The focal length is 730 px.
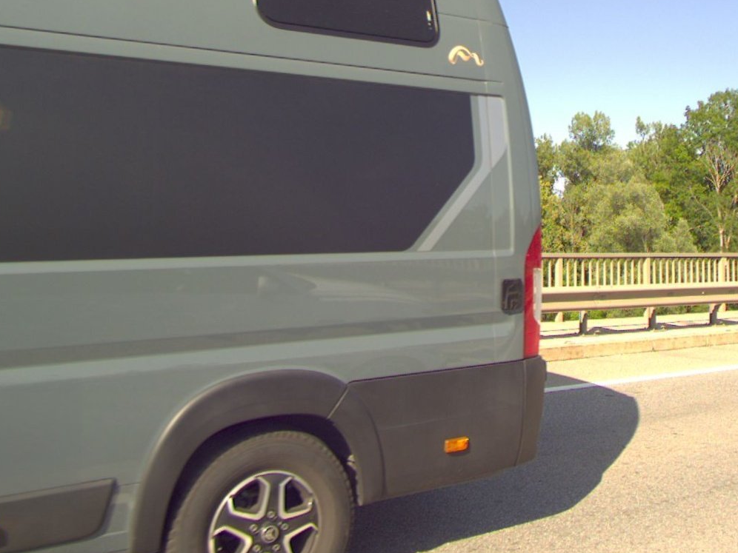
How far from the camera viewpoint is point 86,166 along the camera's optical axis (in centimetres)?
241

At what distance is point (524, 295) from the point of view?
329cm

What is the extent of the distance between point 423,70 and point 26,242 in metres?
1.65

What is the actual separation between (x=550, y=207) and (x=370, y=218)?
3.27 feet

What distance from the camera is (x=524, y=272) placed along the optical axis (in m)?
3.30

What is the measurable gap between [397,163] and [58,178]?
127cm

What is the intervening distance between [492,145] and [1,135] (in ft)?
6.53

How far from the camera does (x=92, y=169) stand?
7.96 ft

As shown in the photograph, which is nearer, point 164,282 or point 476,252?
point 164,282

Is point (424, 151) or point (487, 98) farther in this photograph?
point (487, 98)

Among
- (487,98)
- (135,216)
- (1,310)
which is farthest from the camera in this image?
(487,98)

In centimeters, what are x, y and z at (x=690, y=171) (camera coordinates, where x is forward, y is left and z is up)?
(7397, -3357, 1050)

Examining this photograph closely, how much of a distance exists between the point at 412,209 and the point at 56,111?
4.53 ft

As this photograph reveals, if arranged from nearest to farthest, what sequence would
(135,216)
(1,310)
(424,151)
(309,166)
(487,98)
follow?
(1,310) → (135,216) → (309,166) → (424,151) → (487,98)

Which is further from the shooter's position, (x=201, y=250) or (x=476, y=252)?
(x=476, y=252)

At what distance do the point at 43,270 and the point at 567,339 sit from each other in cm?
225

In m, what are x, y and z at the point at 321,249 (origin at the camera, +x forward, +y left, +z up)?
(2.80, 0.18, 0.10)

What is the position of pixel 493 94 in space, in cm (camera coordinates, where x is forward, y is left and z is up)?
(321, -56, 78)

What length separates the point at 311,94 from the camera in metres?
2.81

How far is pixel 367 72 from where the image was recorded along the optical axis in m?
2.89

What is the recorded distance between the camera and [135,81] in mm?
2509

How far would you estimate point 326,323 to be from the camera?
9.42 ft

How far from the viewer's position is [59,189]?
2374 millimetres
